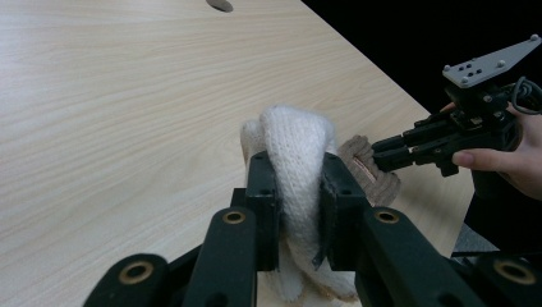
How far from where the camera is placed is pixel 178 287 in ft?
0.211

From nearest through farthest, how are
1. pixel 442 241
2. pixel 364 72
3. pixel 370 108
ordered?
pixel 442 241 → pixel 370 108 → pixel 364 72

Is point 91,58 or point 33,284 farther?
point 91,58

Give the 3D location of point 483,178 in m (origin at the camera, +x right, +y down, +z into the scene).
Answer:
(0.235, 0.027, 0.304)

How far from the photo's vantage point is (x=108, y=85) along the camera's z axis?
28.1cm

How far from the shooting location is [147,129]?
0.270m

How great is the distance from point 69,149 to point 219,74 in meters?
0.195

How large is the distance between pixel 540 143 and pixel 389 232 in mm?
308

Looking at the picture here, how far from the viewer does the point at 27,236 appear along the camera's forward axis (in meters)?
0.184

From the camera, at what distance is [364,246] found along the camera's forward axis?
0.073 meters

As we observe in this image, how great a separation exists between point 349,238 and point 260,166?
0.039 metres

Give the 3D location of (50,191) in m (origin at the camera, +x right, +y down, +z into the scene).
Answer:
(-0.164, 0.028, 0.205)

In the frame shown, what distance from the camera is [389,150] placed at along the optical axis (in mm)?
328

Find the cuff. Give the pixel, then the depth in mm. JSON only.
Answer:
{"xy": [367, 170], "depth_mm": 323}

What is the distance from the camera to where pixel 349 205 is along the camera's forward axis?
7.7 cm

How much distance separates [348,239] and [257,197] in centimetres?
2.9

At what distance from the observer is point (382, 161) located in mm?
320

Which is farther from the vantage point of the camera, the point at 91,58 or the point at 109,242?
the point at 91,58
